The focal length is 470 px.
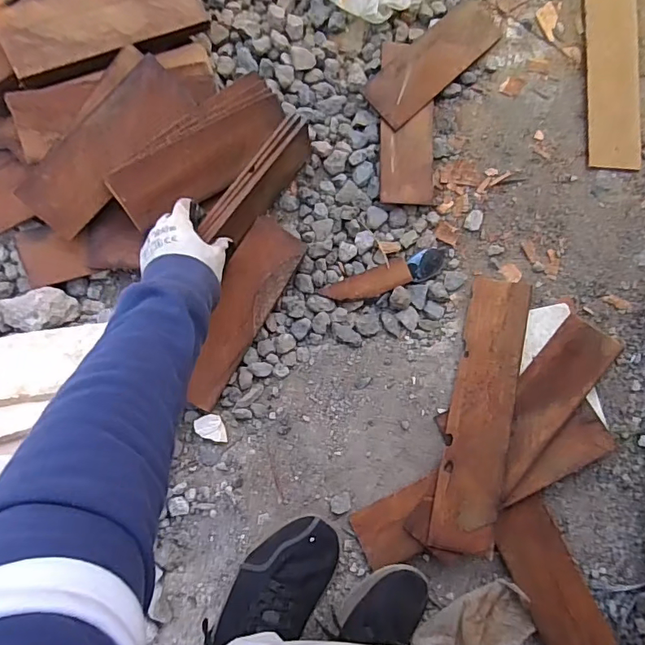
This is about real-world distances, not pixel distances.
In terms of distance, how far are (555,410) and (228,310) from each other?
43.5 cm

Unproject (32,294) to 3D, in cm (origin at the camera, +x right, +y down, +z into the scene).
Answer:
(-36.8, -3.3, 62.9)

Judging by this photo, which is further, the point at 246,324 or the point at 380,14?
the point at 380,14

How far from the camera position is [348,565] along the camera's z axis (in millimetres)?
590

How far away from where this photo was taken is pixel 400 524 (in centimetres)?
57.8

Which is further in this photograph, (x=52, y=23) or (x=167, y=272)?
(x=52, y=23)

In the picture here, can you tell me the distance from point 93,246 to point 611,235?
0.723 meters

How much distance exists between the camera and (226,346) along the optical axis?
61.3 centimetres

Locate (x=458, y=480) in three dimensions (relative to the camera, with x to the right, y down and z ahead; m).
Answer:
(0.171, 0.198, 0.571)

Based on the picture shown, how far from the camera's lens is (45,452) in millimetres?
298

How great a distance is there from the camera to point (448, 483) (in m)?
0.573

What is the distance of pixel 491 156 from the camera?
70.6 centimetres

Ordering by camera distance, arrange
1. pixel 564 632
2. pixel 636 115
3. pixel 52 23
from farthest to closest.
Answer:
pixel 636 115 → pixel 52 23 → pixel 564 632

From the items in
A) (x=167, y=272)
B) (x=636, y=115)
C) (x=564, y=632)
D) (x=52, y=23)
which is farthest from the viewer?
(x=636, y=115)

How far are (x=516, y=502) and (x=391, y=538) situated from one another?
163 millimetres

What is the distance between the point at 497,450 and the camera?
0.571 metres

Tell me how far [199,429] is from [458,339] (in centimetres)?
36.4

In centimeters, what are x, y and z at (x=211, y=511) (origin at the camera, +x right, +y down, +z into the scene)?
(-14.2, 24.4, 60.5)

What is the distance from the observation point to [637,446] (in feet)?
1.946

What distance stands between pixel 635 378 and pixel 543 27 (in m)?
0.557

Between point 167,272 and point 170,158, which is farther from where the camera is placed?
point 170,158

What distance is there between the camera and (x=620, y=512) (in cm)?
58.2

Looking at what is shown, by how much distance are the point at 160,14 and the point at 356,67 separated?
0.270 metres
